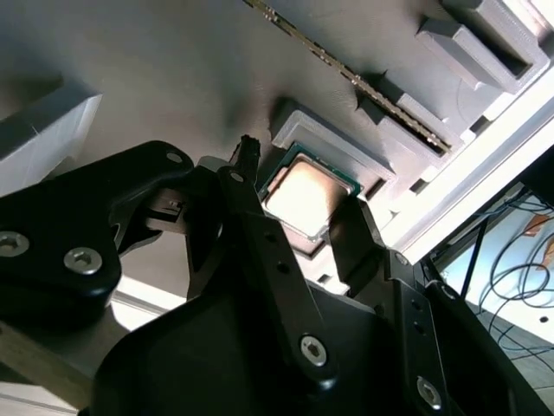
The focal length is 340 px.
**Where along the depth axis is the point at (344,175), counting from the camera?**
roughly 15.3 cm

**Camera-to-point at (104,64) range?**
roughly 13.2 cm

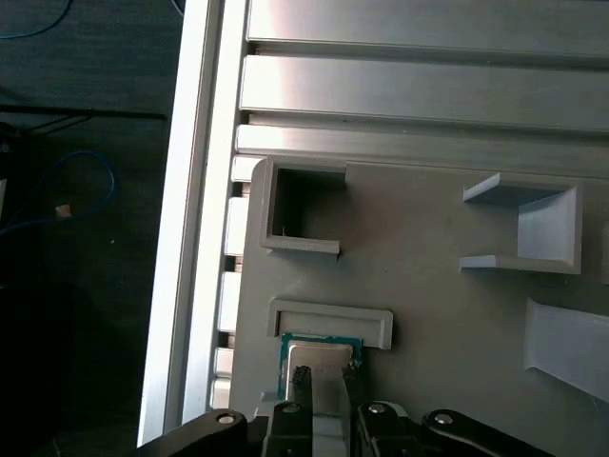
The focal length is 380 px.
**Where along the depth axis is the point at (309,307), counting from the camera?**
roughly 17.8 cm

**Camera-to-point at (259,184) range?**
roughly 19.2 cm

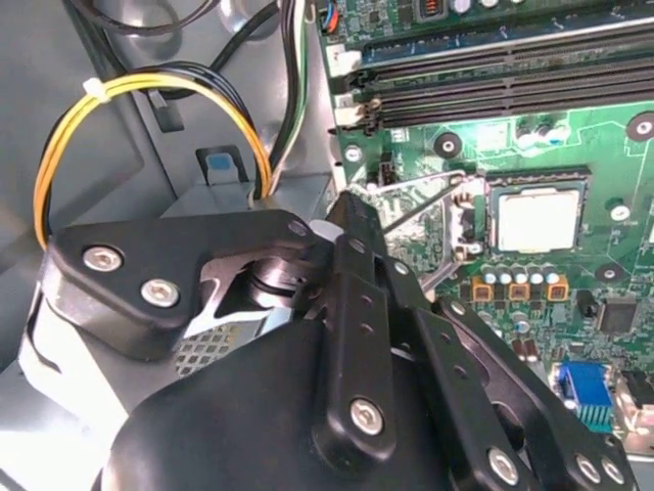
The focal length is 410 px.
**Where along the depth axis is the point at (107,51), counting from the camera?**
roughly 19.6 cm

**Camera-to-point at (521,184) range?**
roughly 18.1 cm

